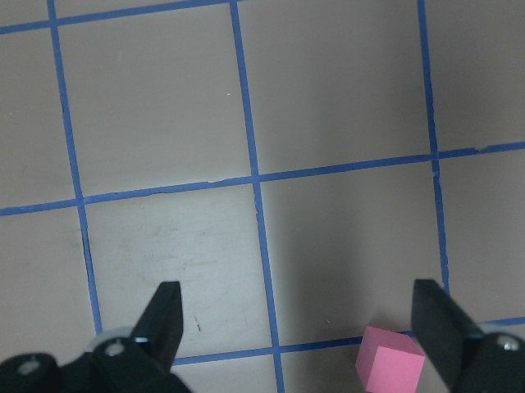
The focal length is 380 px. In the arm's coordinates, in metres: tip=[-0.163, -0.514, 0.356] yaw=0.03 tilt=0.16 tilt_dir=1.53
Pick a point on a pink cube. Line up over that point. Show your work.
Pink cube: at (389, 364)
Where the gripper would land: (281, 212)
Gap right in the image ~ 0.128 m
Gap up in the image ~ -0.181 m
Image right, in the arm's axes = (cos(yaw), sin(yaw)) = (cos(0.03), sin(0.03)) = (1.000, 0.030)
Image up, in the arm's axes = (-sin(yaw), cos(yaw)) = (-0.030, 1.000)
Move = gap right * image right + gap up * image up = 0.128 * (1.000, 0.030) + (-0.181) * (-0.030, 1.000) = (0.133, -0.177) m
New position = tip + move = (-0.163, -0.514) + (0.133, -0.177) = (-0.030, -0.691) m
Length of the move = sqrt(0.133**2 + (-0.177)**2) = 0.221 m
Lined up to begin with (within 0.02 m)? 0.221 >= 0.02, so no
